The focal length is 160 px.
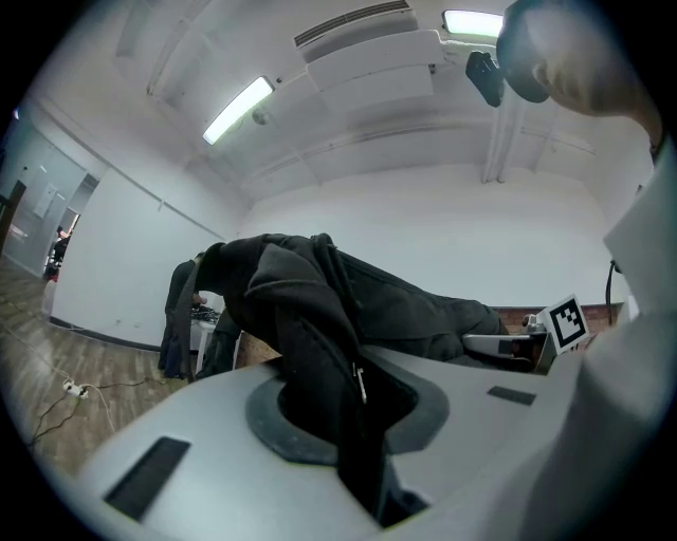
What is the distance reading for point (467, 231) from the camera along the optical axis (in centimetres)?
115.6

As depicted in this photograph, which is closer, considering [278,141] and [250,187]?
[278,141]

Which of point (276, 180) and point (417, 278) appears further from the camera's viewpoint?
point (276, 180)

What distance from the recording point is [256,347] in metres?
1.764

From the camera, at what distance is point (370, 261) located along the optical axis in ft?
4.688

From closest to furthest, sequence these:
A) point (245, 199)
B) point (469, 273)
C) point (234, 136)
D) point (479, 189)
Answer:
point (469, 273)
point (479, 189)
point (234, 136)
point (245, 199)

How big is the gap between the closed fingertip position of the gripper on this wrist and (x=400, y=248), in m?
1.377

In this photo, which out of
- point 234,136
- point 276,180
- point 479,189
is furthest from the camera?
point 276,180

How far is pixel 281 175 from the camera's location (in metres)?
2.146

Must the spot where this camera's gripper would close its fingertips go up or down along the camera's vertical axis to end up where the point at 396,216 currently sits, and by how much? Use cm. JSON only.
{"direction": "up", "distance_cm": 57.3}

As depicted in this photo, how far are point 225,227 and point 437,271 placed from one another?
3.162 m

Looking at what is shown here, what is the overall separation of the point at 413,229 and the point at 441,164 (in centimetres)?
102.1

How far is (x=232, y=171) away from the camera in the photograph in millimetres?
2138

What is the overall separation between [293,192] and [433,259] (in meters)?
2.192

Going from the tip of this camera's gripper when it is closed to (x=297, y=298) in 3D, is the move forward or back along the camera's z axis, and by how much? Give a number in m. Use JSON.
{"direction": "back", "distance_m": 0.022}

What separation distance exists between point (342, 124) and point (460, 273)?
76.63 inches

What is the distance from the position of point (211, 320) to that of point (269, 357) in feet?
2.989

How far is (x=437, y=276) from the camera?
3.787 feet

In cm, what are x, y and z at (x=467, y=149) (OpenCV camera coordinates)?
(140.2, -130.7, 121.1)

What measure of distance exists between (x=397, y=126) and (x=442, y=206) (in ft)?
3.276

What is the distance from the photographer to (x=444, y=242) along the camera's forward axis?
1.212m

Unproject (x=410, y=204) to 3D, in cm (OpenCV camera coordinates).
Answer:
(72.5, -64.6, 146.2)

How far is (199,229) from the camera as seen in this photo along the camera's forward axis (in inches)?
79.37

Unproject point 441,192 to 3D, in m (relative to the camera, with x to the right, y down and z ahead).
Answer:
(1.045, -0.772, 1.368)

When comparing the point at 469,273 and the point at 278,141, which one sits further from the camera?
the point at 278,141

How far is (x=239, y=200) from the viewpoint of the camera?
2.583 metres

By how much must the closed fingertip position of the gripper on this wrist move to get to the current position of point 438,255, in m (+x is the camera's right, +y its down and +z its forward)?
(0.823, -0.164, 1.092)
